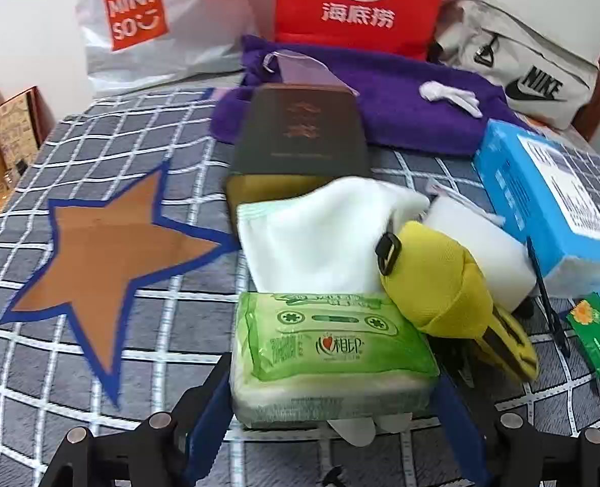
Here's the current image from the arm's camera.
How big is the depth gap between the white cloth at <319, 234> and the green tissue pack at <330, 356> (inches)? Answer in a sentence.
The depth of the white cloth at <319, 234> exceeds that of the green tissue pack at <330, 356> by 1.9 inches.

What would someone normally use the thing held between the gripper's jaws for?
It looks like a pack of tissues, normally used for wiping hands or faces or blowing your nose.

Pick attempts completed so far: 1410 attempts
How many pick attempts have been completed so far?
So far, 1410 attempts have been completed.

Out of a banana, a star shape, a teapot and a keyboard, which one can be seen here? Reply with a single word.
Star

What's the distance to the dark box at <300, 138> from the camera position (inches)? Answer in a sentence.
Seen from the camera, the dark box at <300, 138> lies at a depth of 6.7 inches.

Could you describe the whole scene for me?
A dark gripper is reaching over a grey checked cloth and holding a green and white plastic-wrapped pack. Around it are a dark box, a white cloth, something yellow and black, a blue box and a large brown star edged in blue. Behind them are a purple cloth and several bags, including a red one and one marked NIKE.

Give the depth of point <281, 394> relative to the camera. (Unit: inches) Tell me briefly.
Looking through the camera, point <281, 394> is about 3.5 inches away.

